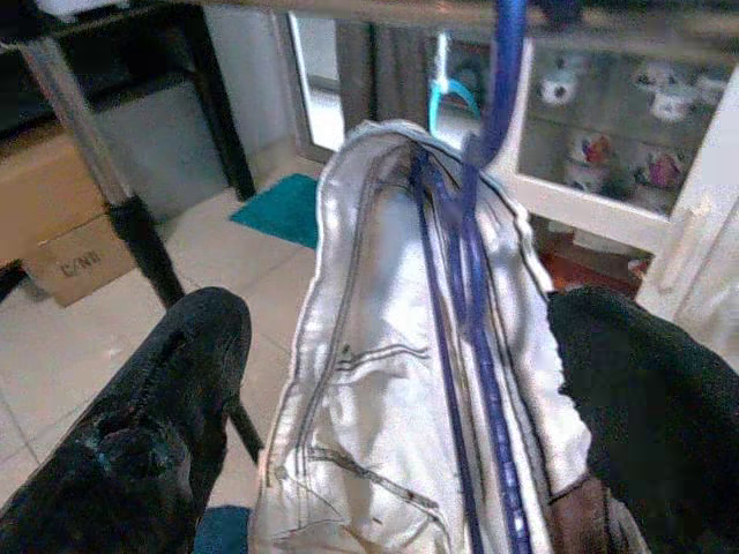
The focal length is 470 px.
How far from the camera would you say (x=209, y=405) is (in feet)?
0.257

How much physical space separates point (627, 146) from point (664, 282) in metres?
0.204

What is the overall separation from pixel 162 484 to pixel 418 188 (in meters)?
0.179

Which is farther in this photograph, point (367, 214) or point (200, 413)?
point (367, 214)

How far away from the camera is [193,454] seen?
71 mm

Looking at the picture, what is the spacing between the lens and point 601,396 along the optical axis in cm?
8.6

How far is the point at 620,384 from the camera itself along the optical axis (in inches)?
3.16

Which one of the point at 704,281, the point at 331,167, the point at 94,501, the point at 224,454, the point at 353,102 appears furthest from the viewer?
the point at 353,102

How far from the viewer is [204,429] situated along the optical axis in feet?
0.248

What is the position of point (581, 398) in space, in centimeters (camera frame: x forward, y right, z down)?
(9.2, 4.2, 2.5)

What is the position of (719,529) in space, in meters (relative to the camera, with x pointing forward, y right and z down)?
(0.061, 0.046, 0.034)

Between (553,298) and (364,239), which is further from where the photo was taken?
(364,239)

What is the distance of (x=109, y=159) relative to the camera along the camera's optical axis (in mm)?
340

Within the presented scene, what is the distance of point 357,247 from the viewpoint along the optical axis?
0.235m

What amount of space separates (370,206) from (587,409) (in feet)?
0.518

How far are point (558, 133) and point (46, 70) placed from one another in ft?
2.125

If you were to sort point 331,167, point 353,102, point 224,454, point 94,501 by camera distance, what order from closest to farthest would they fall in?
point 94,501, point 224,454, point 331,167, point 353,102

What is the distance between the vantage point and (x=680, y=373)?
6.8cm

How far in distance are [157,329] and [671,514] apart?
0.086 meters

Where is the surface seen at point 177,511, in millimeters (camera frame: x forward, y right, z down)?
(65, -27, 34)

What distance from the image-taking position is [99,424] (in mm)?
61

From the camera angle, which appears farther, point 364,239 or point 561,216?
point 561,216

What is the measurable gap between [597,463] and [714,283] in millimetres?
668
